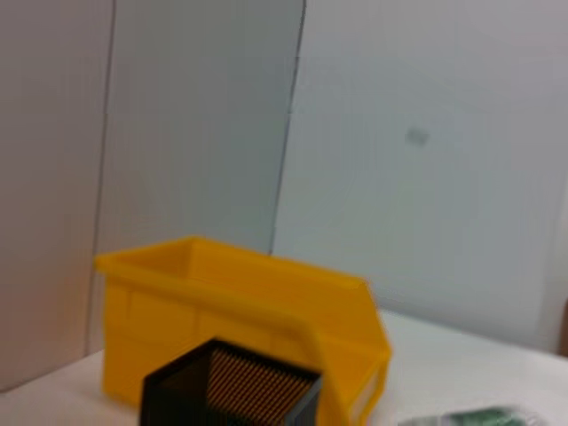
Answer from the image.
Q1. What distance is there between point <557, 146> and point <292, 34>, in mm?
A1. 399

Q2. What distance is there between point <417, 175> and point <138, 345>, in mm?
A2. 509

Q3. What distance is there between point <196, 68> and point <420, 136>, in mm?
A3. 350

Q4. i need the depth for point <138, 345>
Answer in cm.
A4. 41.2

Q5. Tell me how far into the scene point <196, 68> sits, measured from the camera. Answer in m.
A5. 0.592

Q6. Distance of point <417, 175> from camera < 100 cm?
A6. Yes

